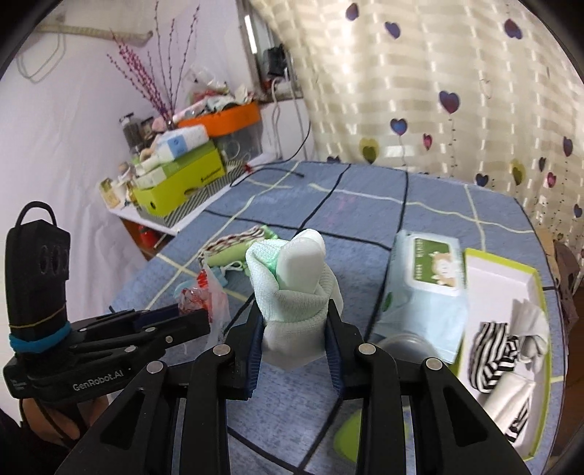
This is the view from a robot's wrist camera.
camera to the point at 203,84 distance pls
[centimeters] 58.5 cm
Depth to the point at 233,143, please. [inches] 27.5 in
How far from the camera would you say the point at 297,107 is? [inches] 25.5 in
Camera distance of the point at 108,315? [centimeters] 14.7 cm
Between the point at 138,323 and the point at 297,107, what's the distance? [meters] 0.746 m
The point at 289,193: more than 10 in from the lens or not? yep
